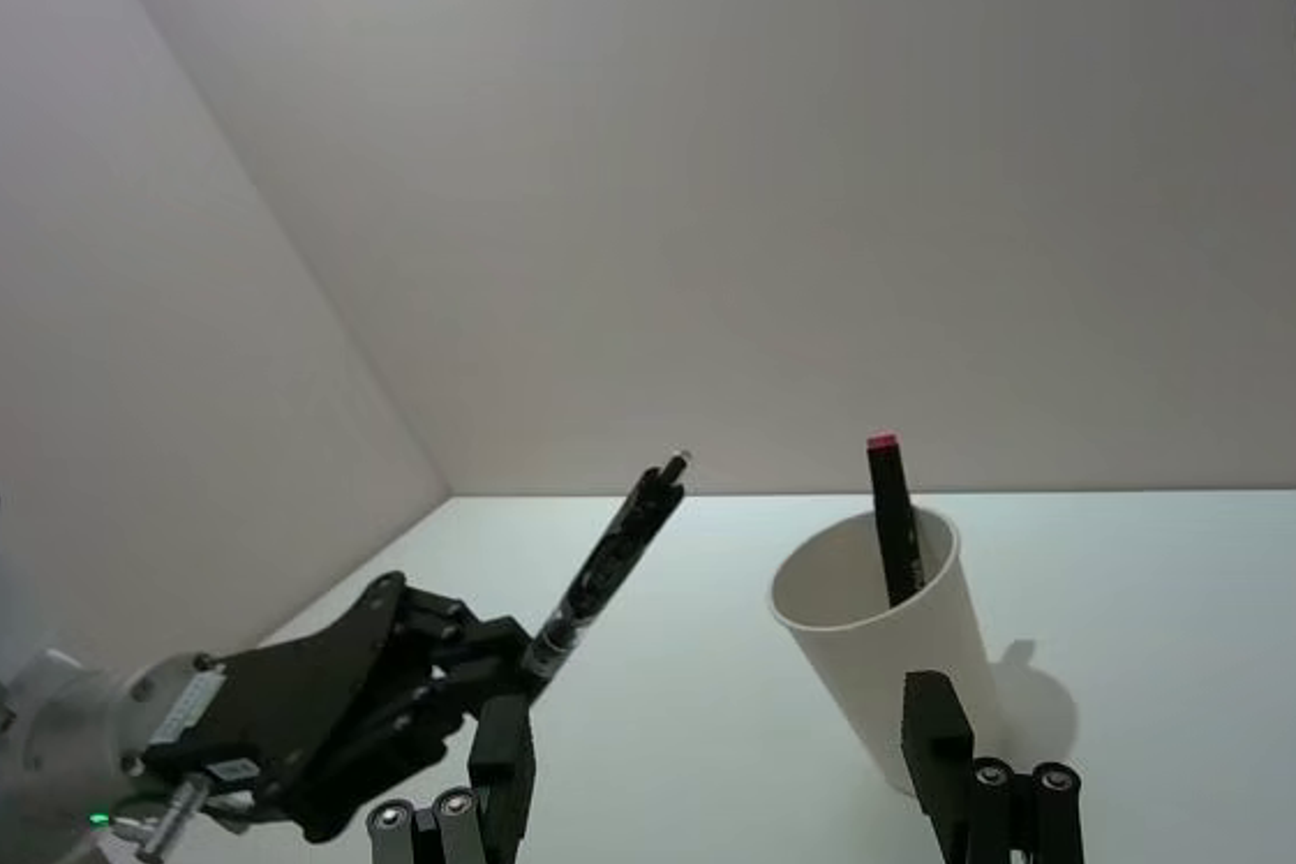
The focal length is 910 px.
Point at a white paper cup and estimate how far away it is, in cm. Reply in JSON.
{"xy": [862, 645], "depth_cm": 36.9}
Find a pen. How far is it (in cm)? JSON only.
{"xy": [604, 569], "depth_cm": 23.9}
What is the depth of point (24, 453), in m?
0.812
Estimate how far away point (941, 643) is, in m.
0.375
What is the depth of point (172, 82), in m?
0.897
